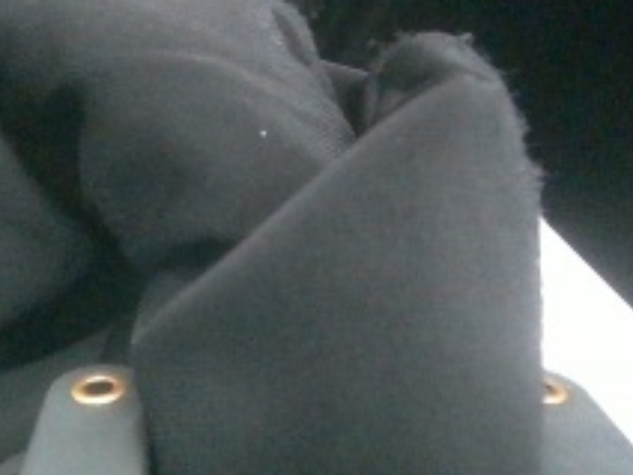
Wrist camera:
How far does the camera sit from pixel (341, 315)? (Unit: cm) Format: JSON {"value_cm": 7.1}
Depth of pixel (509, 452) from the viewer? (Unit: cm) Format: JSON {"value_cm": 6.6}
Which one is deeper in the image, pixel (595, 279) or pixel (240, 413)? Format: JSON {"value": "pixel (595, 279)"}
Is the gap between the camera and pixel (368, 365) smaller than 16cm? Format: JSON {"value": true}
What's the z-distance of pixel (315, 315) from the camera? (Unit: cm) Format: JSON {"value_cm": 7.1}
